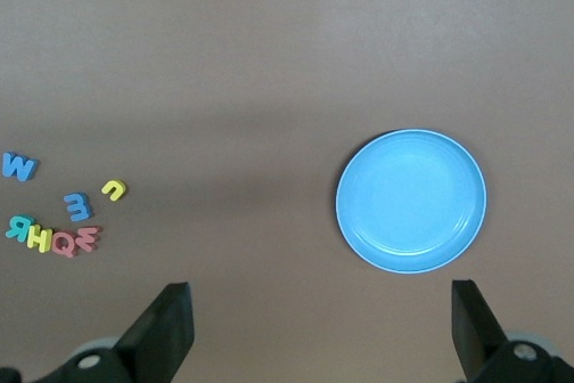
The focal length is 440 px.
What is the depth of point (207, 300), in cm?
61.3
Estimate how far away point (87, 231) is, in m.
0.582
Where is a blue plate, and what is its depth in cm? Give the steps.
Position in the image: (411, 190)
Endpoints: (359, 253), (464, 148)
Apparent span = √((464 − 359)² + (253 − 148)²) = 148 px
Physical span ≈ 19.5 cm
Distance from the camera = focal length × physical span / apparent span = 440 × 19.5 / 148 = 58.0 cm
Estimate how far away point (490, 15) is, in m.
0.564
